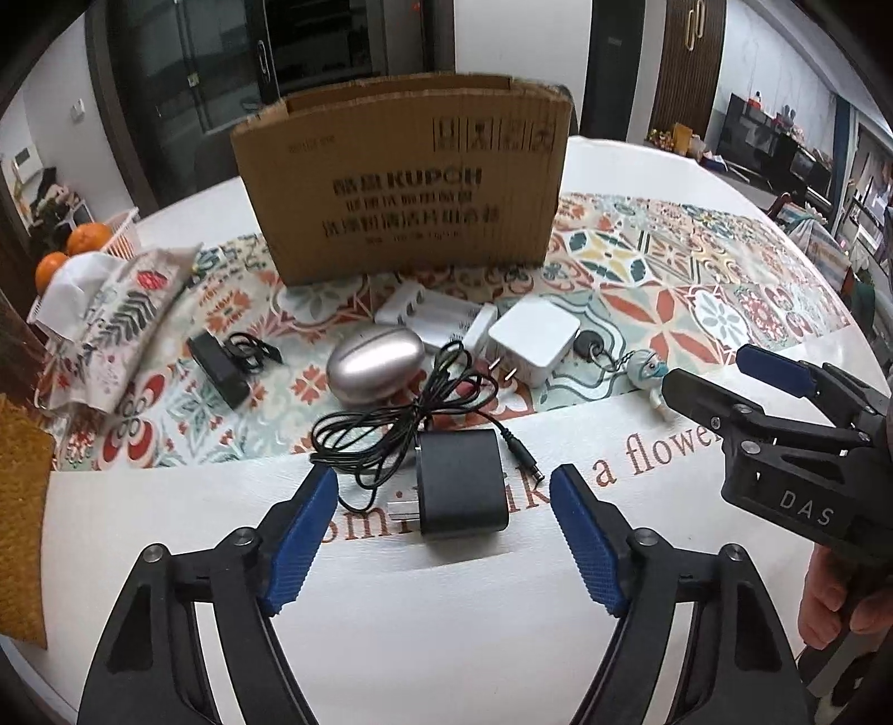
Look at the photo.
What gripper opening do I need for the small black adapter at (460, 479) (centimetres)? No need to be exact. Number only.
4
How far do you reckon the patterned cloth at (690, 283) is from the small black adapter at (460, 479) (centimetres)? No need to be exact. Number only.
31
